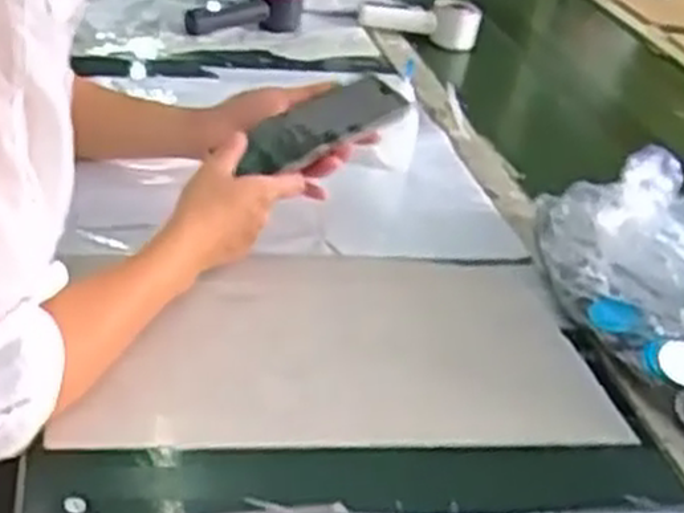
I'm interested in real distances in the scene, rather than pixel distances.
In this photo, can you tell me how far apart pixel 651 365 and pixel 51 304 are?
0.41 metres

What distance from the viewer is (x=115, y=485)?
0.58 meters

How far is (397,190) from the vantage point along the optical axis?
3.155 feet

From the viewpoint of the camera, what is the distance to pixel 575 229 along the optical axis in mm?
850

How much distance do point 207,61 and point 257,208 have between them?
1.501 feet

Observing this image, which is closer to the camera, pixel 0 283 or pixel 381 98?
pixel 0 283

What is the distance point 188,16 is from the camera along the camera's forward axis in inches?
49.30

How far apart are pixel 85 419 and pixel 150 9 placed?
81.3 centimetres

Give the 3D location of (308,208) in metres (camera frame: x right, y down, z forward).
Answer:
(-0.029, -0.040, 0.861)

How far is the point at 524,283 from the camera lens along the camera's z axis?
34.07 inches

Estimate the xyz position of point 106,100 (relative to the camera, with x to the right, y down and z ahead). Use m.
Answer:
(-0.214, -0.142, 0.908)

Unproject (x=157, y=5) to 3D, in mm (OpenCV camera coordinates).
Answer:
(-241, -328, 1302)

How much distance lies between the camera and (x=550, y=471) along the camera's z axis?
0.67 metres

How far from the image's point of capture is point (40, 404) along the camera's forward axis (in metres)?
0.57

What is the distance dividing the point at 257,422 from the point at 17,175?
22.3cm

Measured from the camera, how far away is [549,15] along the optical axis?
179.4cm

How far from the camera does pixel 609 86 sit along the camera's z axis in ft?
5.95

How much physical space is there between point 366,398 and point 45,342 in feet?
0.72

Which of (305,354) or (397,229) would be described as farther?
(397,229)

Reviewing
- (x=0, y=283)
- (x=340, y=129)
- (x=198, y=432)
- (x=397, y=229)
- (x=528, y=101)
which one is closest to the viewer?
(x=0, y=283)

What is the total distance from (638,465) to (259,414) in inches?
9.41

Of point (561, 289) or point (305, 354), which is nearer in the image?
point (305, 354)

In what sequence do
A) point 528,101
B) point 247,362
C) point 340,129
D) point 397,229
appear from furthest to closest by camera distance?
point 528,101
point 397,229
point 340,129
point 247,362
